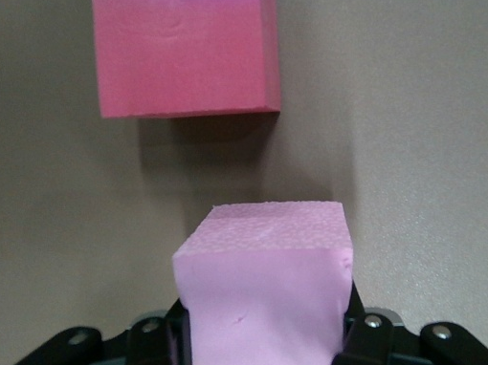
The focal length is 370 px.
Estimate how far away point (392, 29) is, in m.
0.18
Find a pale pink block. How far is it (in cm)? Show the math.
Pixel: (262, 269)
Edge pixels: (178, 290), (350, 290)
Size in the image = 350 - 178 = 172 px
Actual size ≈ 5.8 cm
Depth = focal length * actual size / size in the image = 370 * 5.8 / 172 = 12.5 cm
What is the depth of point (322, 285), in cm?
12.4
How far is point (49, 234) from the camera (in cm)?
19.6
